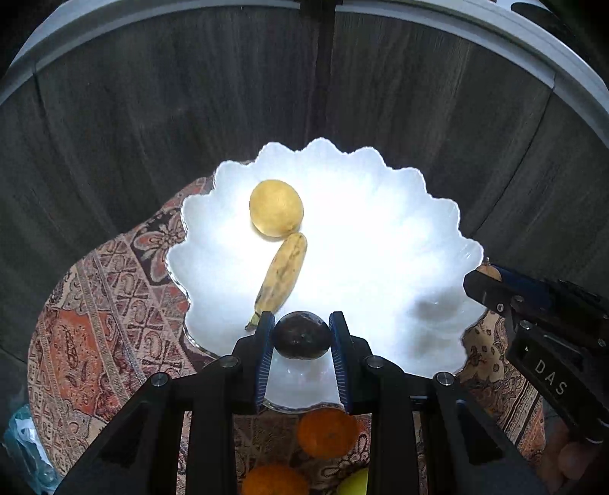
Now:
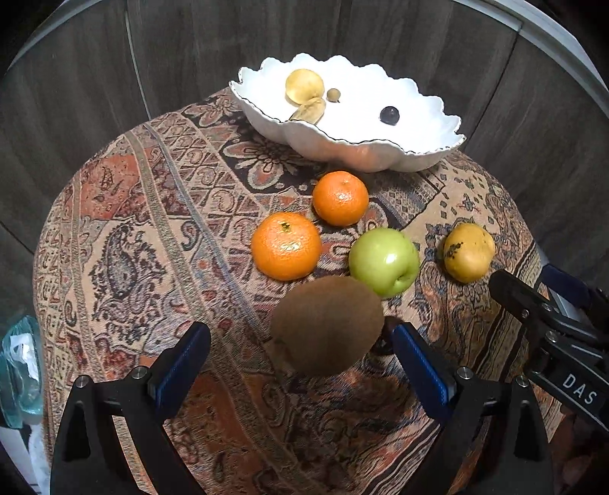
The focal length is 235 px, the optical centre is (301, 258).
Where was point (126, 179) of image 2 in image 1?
[90, 360]
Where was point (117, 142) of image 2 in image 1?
[71, 283]
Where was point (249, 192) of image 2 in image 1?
hidden
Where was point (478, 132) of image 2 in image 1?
[490, 220]
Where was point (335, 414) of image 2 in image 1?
out of view
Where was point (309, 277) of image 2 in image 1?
out of view
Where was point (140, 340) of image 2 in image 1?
out of view
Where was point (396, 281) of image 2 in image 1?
out of view
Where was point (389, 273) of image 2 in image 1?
out of view
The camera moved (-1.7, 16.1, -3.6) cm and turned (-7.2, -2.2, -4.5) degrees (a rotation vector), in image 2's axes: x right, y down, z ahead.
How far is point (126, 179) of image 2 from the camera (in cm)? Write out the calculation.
Same point in image 1: (90, 360)
Lens distortion: too large to triangulate
Estimated depth ~ 20.4 cm
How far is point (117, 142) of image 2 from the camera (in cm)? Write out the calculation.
Same point in image 1: (71, 283)
Lens distortion: too large to triangulate
Estimated depth ~ 24.1 cm
